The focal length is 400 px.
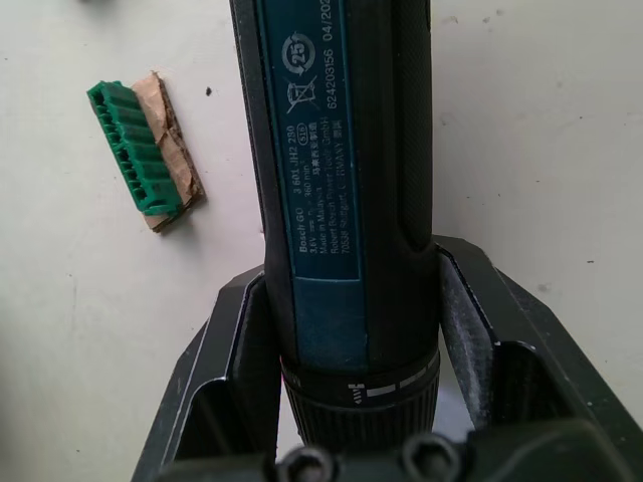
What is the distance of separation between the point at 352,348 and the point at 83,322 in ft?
0.453

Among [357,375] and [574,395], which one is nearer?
[574,395]

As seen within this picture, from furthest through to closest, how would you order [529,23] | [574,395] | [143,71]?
[143,71] > [529,23] > [574,395]

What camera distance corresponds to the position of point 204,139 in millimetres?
138

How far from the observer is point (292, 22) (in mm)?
61

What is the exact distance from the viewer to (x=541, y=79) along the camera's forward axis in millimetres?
104

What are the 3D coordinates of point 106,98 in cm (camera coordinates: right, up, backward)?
(-7.1, 4.6, -13.0)

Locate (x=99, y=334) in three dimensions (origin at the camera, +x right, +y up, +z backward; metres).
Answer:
(-0.091, -0.040, -0.161)

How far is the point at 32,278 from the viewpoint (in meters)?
0.168

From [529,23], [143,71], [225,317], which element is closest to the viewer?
[225,317]

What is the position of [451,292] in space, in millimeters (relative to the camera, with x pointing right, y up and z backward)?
(26, -11, -77)

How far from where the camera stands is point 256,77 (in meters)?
0.066

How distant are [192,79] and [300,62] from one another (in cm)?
8.9

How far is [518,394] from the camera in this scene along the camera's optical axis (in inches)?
2.43

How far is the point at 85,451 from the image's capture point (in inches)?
6.71

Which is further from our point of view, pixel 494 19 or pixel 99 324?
pixel 99 324

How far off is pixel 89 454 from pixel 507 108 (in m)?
0.210

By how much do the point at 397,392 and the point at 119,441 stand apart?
0.144 m

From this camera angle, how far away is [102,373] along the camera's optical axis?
163mm

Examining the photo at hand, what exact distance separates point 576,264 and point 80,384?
0.192 m

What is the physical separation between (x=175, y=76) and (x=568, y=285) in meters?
0.142

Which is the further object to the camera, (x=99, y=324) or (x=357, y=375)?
(x=99, y=324)

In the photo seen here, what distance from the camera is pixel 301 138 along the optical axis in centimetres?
6.5
